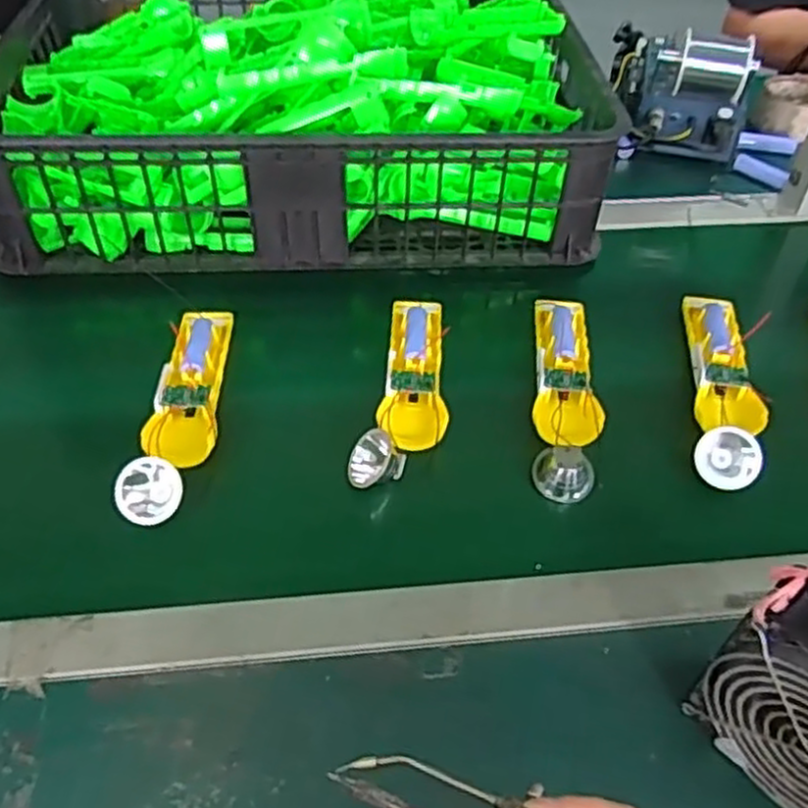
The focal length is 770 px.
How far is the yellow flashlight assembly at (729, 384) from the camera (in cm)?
61.8
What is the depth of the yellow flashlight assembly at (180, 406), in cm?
58.7
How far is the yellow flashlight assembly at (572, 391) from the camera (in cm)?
62.0
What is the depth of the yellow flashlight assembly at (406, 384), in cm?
60.2
